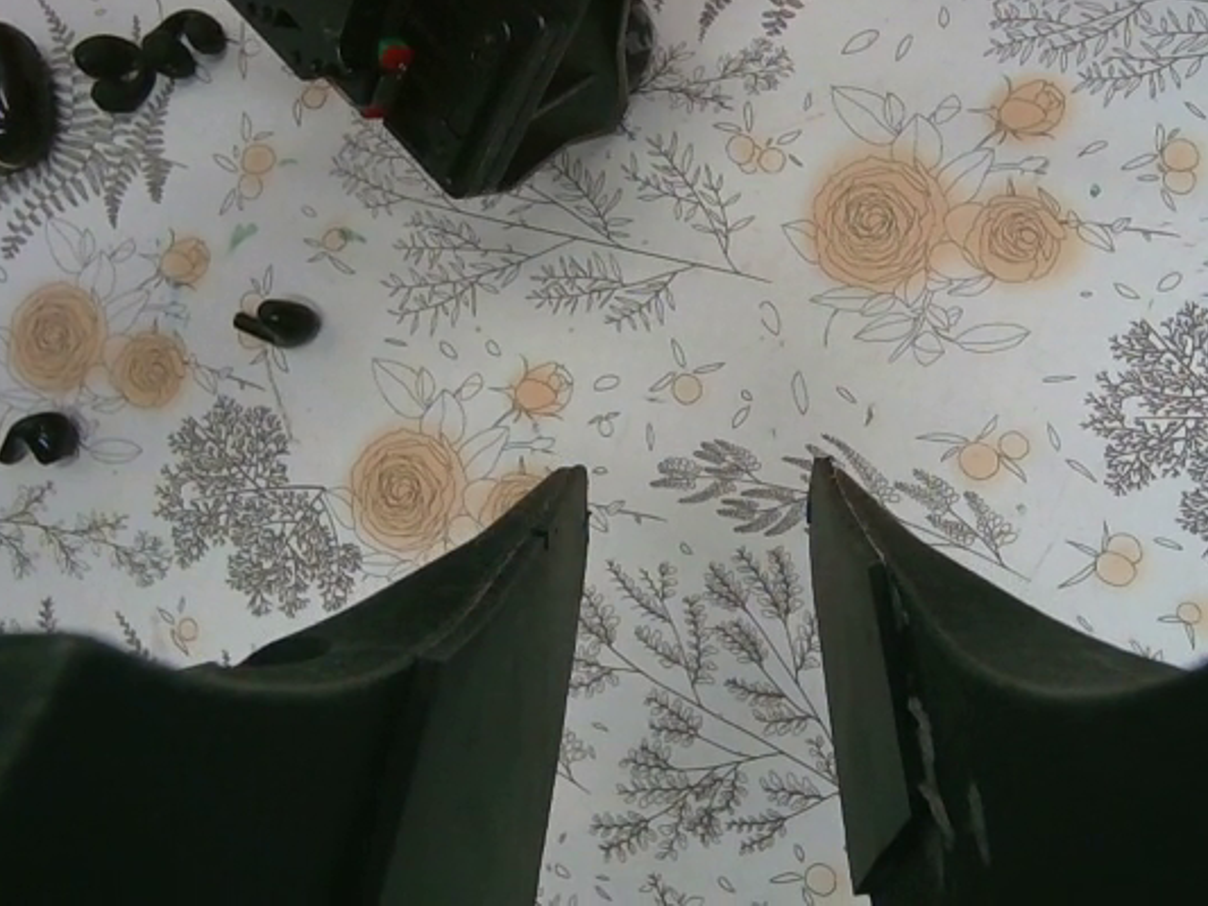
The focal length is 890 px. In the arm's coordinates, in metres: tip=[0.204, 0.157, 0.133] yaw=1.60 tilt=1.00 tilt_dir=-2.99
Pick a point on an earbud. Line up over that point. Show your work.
Earbud: at (48, 436)
Where the gripper would land: (774, 482)
Offset right in the image ≈ -0.246 m
Offset up in the image ≈ 0.013 m
Image right, in the arm's axes = (cos(yaw), sin(yaw)) = (cos(1.60), sin(1.60)) = (-0.029, 1.000)
Image up, in the arm's axes = (-sin(yaw), cos(yaw)) = (-1.000, -0.029)
Move = offset right · image right + offset up · image up = -0.246 · (-0.029, 1.000) + 0.013 · (-1.000, -0.029) = (-0.006, -0.246) m
New position = tip + move = (0.204, 0.157) + (-0.006, -0.246) = (0.198, -0.089) m
Length of the move = √((-0.006)² + (-0.246)²) = 0.246 m
Lined up before the move (within 0.02 m)? 0.246 ≥ 0.02, so no
